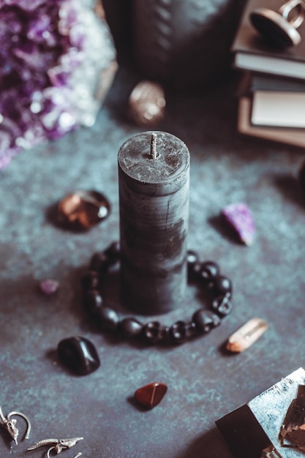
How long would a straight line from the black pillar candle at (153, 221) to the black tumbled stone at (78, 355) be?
Best guess: 8.1 centimeters.
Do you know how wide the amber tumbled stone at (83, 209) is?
Probably around 2.3 centimeters.
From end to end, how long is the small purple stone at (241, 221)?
2.6 centimeters.
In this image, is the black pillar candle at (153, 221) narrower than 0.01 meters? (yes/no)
no
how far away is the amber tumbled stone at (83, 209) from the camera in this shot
Roughly 55.4 centimeters.
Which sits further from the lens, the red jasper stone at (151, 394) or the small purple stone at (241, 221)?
The small purple stone, I'd say.
